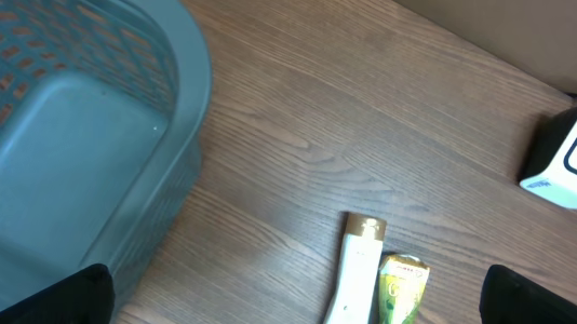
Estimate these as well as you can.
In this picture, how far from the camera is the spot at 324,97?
Approximately 48.8 cm.
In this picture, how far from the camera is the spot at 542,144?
Approximately 47.0 cm.
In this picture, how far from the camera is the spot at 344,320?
Approximately 41.9 cm.
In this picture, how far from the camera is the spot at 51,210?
Approximately 43.1 cm.
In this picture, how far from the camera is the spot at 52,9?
Approximately 27.8 cm.
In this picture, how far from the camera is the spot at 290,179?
Approximately 46.7 cm.
